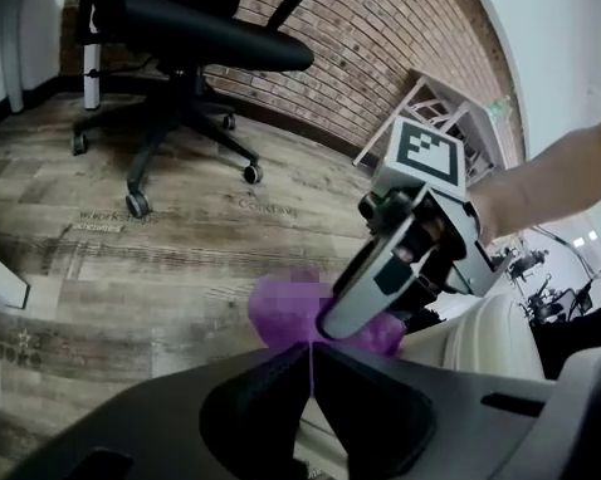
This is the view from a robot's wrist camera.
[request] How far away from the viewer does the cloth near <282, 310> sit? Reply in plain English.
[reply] The image puts the cloth near <282, 310> at a depth of 144 mm.
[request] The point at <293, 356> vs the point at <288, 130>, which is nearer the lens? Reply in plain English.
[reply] For the point at <293, 356> versus the point at <288, 130>, closer to the camera is the point at <293, 356>.
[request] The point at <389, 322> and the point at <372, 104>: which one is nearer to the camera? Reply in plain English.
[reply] In the depth comparison of the point at <389, 322> and the point at <372, 104>, the closer one is the point at <389, 322>.
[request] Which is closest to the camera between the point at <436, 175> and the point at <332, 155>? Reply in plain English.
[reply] In the depth comparison of the point at <436, 175> and the point at <332, 155>, the closer one is the point at <436, 175>.
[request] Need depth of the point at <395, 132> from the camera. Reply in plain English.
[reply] From the lens, the point at <395, 132> is about 130 mm away.
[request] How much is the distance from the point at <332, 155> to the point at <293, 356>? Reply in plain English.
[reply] Measured in 3D, the distance from the point at <332, 155> to the point at <293, 356> is 1273 mm.
